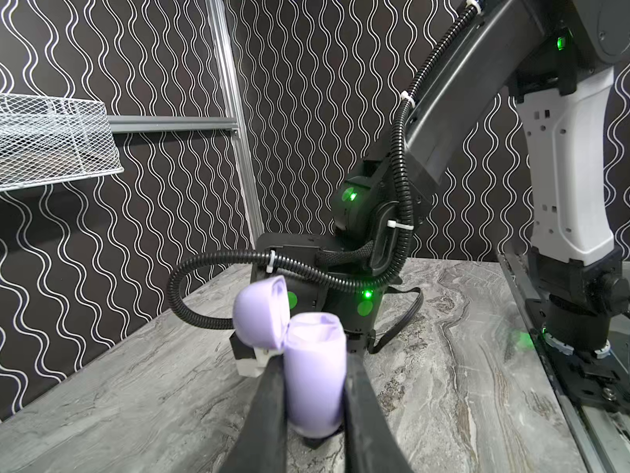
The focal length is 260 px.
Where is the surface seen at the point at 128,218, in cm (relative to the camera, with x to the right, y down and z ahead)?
(-41.3, -3.8, 59.2)

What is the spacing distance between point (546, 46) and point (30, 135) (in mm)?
595

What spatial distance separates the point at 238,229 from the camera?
894 millimetres

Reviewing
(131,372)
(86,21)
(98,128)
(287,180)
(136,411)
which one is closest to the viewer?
(136,411)

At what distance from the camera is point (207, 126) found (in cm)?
74.0

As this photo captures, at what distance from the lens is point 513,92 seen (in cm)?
29.0

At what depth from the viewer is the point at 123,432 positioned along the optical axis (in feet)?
1.199

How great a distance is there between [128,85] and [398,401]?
769 millimetres

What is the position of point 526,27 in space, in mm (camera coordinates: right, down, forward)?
(180, -166, 213)

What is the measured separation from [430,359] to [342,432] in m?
0.396

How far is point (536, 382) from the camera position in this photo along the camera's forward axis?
0.346 metres

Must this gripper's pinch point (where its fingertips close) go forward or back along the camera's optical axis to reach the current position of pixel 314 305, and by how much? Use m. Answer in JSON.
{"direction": "forward", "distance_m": 0.127}

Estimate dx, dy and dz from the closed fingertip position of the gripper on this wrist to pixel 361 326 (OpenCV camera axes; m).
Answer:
(0.042, 0.030, 0.147)

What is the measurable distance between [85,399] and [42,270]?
0.221 metres

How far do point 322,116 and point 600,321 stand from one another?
0.665 metres

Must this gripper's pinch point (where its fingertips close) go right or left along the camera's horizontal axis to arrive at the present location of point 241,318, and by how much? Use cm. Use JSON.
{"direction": "left", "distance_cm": 2.3}

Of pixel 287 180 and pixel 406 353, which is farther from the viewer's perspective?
pixel 287 180

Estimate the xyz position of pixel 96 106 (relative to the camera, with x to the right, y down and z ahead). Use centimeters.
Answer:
(-34.1, -19.0, 40.8)

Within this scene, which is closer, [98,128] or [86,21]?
[98,128]

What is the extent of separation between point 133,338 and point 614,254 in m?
0.777

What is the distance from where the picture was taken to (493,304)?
489 millimetres

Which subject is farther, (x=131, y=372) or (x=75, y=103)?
(x=131, y=372)

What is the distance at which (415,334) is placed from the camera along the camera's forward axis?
450mm

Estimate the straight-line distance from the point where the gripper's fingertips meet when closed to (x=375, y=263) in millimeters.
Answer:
126

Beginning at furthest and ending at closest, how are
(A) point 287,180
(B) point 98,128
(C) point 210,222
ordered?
1. (A) point 287,180
2. (C) point 210,222
3. (B) point 98,128

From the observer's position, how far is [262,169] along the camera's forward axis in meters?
0.885

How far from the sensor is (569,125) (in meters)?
0.256
